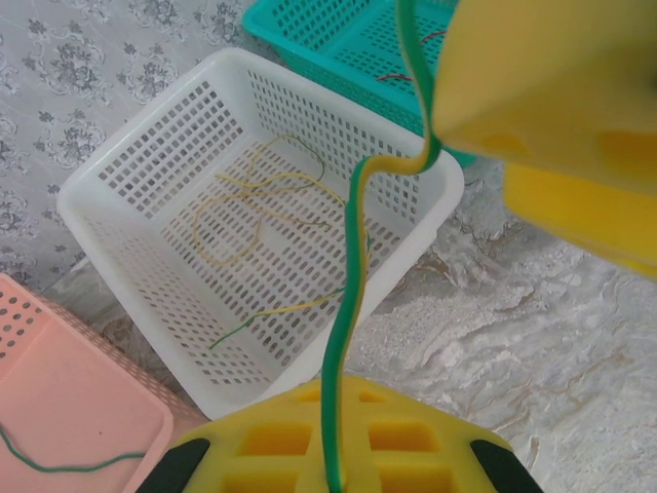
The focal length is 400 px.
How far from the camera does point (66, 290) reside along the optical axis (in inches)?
19.63

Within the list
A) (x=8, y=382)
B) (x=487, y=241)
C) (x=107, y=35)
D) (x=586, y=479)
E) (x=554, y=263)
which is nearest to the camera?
(x=586, y=479)

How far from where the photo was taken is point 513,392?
0.324 metres

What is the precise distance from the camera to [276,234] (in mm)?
447

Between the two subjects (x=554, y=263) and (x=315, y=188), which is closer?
(x=554, y=263)

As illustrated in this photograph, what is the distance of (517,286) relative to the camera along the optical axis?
36.1 cm

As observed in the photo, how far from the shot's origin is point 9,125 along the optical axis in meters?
0.407

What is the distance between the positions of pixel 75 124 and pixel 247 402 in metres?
0.376

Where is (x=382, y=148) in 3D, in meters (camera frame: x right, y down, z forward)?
(0.044, -0.089, 0.362)

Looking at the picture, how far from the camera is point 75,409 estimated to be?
41.5cm

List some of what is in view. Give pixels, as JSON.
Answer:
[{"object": "red strand", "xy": [395, 76]}, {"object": "green-and-yellow cable", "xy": [349, 278]}]

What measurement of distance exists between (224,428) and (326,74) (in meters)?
0.408

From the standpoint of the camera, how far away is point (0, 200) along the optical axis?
1.440 feet

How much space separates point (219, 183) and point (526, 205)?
0.471 meters

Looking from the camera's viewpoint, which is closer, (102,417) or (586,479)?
(586,479)

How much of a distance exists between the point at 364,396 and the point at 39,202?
52.8cm

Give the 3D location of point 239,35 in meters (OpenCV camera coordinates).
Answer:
(-0.123, -0.277, 0.524)

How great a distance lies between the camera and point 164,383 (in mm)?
405
